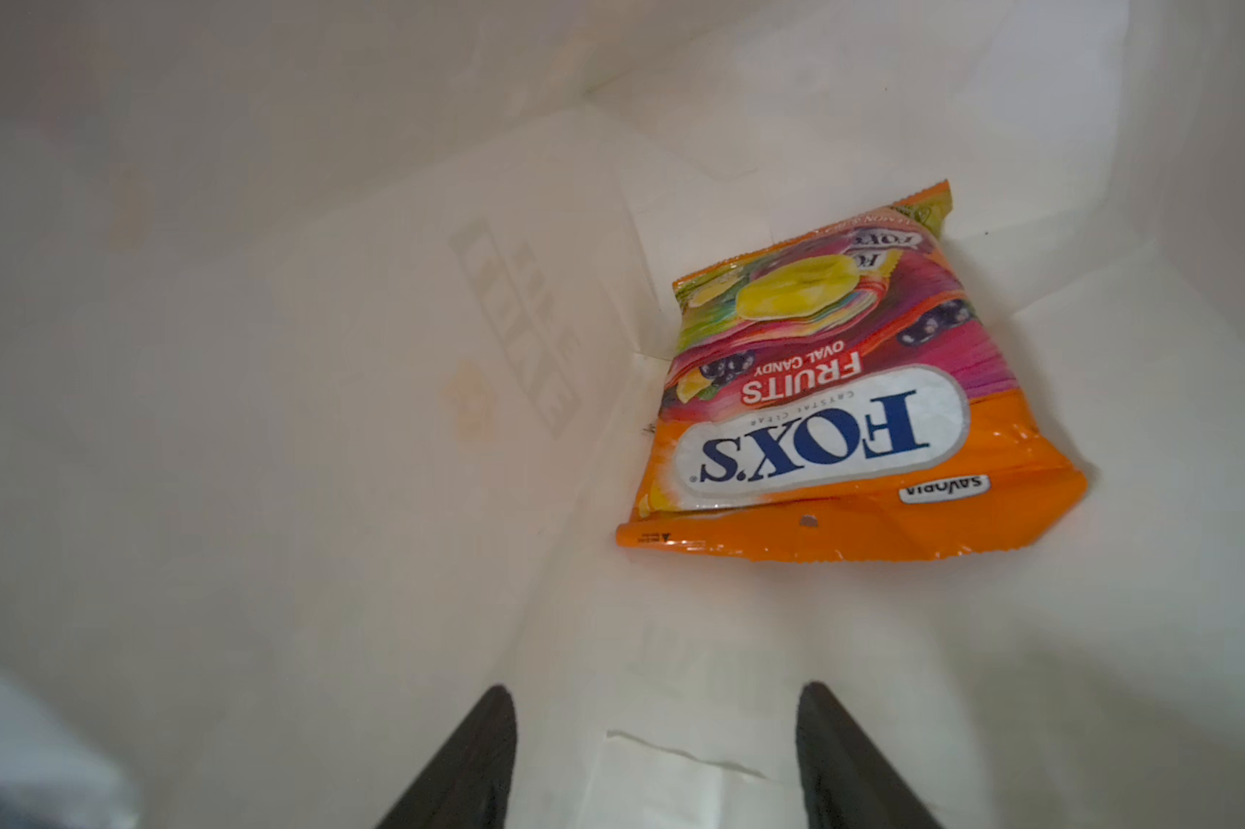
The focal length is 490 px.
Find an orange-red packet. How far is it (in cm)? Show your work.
Location: (848, 437)
Edge pixels: (639, 488), (1002, 357)
Apparent size = √((1002 − 639)² + (488 − 357)²) = 386 px
True size ≈ 13.3 cm
Depth = focal length × true size / apparent size = 490 × 13.3 / 386 = 16.9 cm
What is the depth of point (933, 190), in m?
0.230
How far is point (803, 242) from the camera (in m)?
0.236
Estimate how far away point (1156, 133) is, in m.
0.188
